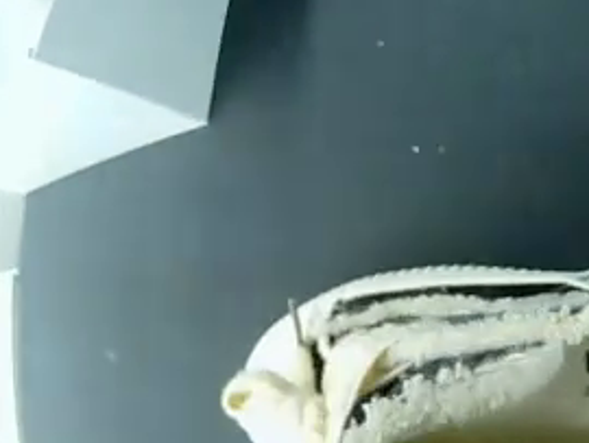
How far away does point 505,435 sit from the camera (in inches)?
6.02

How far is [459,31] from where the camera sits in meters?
0.228

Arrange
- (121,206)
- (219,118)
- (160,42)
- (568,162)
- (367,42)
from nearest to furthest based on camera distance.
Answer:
(568,162) → (367,42) → (160,42) → (219,118) → (121,206)

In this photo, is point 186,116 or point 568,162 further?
point 186,116

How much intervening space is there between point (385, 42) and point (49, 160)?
1.069 ft

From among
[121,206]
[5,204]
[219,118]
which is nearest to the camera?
[219,118]

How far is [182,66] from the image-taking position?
0.311m

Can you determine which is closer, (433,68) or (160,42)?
(433,68)

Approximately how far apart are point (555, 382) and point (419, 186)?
11.5cm

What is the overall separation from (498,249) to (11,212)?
4.761 feet

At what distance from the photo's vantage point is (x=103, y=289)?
379 millimetres

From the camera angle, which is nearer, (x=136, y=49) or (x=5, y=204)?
(x=136, y=49)

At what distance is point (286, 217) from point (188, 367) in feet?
0.412

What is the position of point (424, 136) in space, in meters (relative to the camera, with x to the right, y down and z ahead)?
(0.066, -0.045, 0.229)

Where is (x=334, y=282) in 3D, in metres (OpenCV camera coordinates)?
(0.021, 0.032, 0.244)

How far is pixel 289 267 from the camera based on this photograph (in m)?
0.264

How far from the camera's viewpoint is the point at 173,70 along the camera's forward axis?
0.303 metres

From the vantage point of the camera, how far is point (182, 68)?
310 millimetres

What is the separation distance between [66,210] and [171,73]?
9.01 inches

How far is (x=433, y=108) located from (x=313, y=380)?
0.490 feet

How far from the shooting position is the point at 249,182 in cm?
29.4

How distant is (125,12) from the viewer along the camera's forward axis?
10.58 inches

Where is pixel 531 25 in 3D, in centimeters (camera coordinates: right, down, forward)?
(11.9, -10.9, 20.4)
